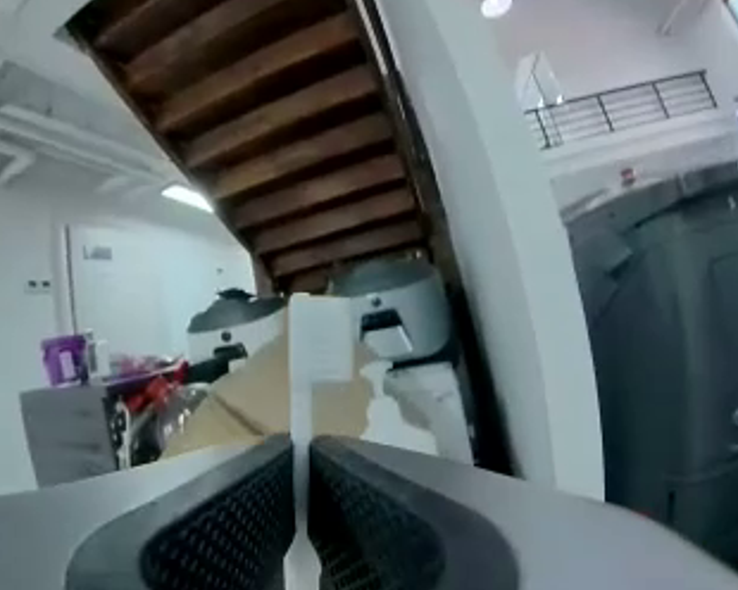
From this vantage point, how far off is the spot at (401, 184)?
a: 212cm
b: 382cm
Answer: a: 212cm
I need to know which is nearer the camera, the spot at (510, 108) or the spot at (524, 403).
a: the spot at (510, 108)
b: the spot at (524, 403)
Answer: a: the spot at (510, 108)
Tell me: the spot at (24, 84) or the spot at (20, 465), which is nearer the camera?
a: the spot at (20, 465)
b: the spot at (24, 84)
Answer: b: the spot at (24, 84)
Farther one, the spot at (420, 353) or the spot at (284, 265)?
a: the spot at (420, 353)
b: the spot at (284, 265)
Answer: b: the spot at (284, 265)
